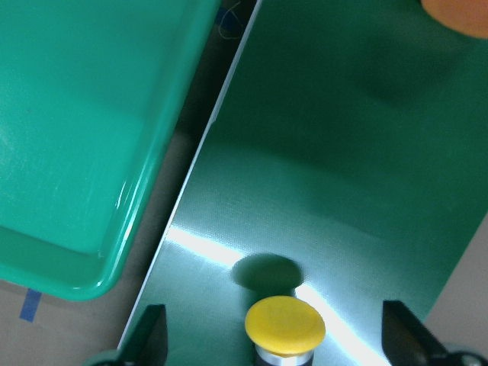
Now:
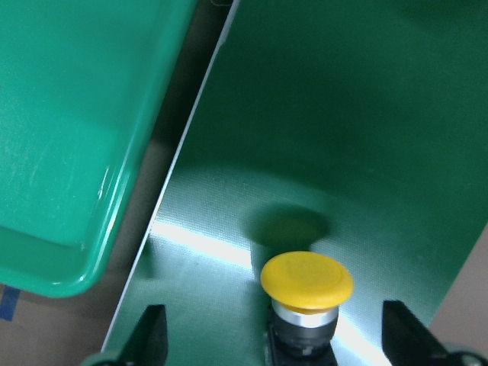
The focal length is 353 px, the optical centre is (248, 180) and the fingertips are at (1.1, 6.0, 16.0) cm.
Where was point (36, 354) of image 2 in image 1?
[54, 353]
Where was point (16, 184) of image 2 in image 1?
[41, 196]
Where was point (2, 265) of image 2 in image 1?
[26, 270]
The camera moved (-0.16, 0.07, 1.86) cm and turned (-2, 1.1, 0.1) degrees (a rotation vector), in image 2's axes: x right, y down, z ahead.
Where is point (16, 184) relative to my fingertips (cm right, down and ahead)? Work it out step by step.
In image 1: (41, 196)
Lens distortion: small
Corrected for the turn = (41, 196) rotated by (2, -1.1, -0.1) degrees = (32, 184)
Disparity in x = 32 - 16 = 16 px
Pixels from centre = 32 - 248 = -216 px
Depth = (focal length · move right - pixels from centre · move ahead) / disparity = (353 · (-0.16) - (-216) · 1.86) / 16 = (-56.48 - (-401.76)) / 16 = 345.28 / 16 = 21.6 cm
Right of the camera = (x - centre x) · depth / focal length = (16 - 248) · 21.6 / 353 = -14.2 cm
Down from the camera = (y - centre y) · depth / focal length = (184 - 180) · 21.6 / 353 = 0.2 cm
Offset = (right, down, depth) - fingertips = (-14.2, 0.2, 21.6) - (1.1, 6.0, 16.0) = (-15.3, -5.8, 5.6) cm
Would closing now pinch that exact spot? no
